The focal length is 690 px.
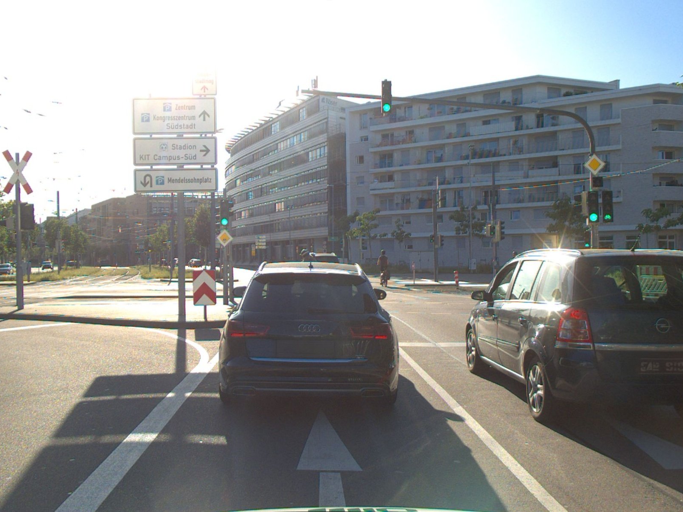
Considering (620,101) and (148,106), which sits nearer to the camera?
(148,106)

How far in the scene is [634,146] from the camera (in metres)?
76.0

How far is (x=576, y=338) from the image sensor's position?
601 centimetres

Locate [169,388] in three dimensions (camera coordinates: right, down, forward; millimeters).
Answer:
(-1982, 1460, 7923)

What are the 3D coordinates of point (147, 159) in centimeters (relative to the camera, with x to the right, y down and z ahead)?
(-462, -219, 1632)

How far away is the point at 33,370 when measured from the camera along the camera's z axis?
9.65 metres

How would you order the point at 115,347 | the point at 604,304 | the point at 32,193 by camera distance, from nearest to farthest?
the point at 604,304, the point at 115,347, the point at 32,193

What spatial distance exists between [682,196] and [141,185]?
72699 millimetres

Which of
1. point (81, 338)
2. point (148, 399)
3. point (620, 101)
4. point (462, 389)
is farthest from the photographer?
point (620, 101)

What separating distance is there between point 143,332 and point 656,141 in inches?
2872

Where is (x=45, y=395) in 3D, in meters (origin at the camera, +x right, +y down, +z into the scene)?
(-3.42, 1.53, 7.88)

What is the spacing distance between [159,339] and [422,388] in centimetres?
627

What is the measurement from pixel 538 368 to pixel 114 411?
423 cm

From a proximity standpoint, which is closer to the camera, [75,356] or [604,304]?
[604,304]

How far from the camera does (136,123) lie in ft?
53.4

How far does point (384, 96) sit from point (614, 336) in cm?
1361

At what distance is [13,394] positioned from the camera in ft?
26.2

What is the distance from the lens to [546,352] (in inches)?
262

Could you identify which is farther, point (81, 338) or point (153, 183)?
point (153, 183)

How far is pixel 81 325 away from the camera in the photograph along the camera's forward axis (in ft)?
53.3

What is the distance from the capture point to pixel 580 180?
79294 millimetres

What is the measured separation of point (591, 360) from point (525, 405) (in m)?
1.63

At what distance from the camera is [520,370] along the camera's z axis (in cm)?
756
